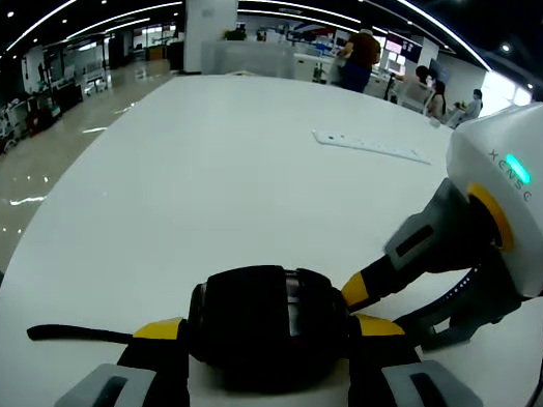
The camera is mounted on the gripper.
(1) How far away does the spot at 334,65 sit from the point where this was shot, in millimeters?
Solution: About 2799 millimeters from the camera.
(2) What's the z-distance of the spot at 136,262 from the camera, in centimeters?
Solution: The camera is 17.1 centimeters from the spot at 136,262.
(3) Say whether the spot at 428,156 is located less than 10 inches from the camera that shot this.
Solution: No.
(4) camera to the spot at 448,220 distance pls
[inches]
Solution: Somewhere near 3.9 inches.
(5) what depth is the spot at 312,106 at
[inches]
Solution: Around 21.8 inches.
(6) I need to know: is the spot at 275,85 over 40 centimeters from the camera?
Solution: Yes.
